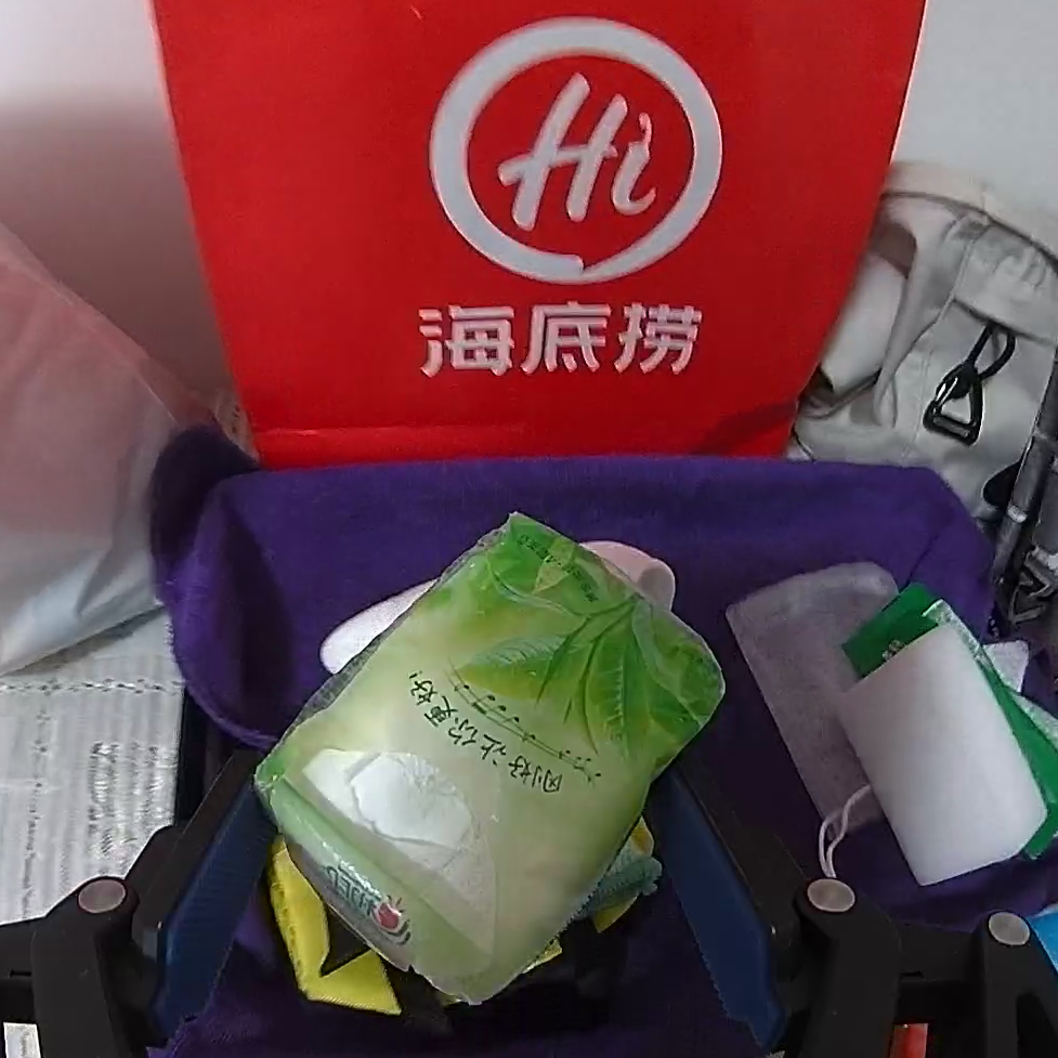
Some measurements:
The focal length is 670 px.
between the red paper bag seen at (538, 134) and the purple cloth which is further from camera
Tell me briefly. I think the purple cloth.
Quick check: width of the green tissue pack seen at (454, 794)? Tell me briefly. roughly 5.4 centimetres
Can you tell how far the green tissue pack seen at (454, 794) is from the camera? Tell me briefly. Depth: 9.9 centimetres.
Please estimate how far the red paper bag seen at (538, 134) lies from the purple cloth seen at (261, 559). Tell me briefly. It's about 17.3 centimetres.
